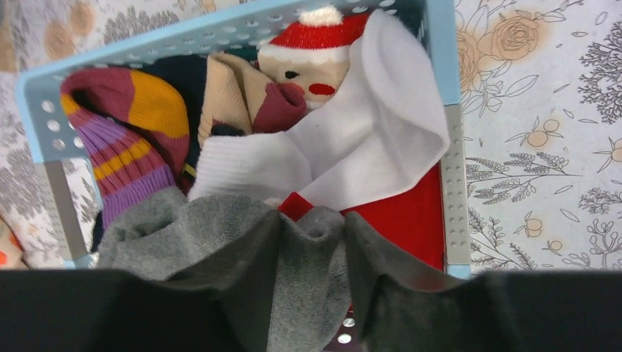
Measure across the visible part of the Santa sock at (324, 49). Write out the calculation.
Physical size ≈ 4.1 cm
Opposite edges: (291, 24), (348, 68)
Apparent size = sqrt((348 - 291)^2 + (68 - 24)^2) = 72 px
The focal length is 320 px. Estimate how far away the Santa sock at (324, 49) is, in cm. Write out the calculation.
Depth = focal length * physical size / apparent size = 320 * 4.1 / 72 = 18.2 cm
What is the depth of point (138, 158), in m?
0.243
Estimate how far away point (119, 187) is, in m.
0.253
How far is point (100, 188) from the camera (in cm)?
26.2
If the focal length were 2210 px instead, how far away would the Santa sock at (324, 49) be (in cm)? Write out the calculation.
Depth = focal length * physical size / apparent size = 2210 * 4.1 / 72 = 125.8 cm
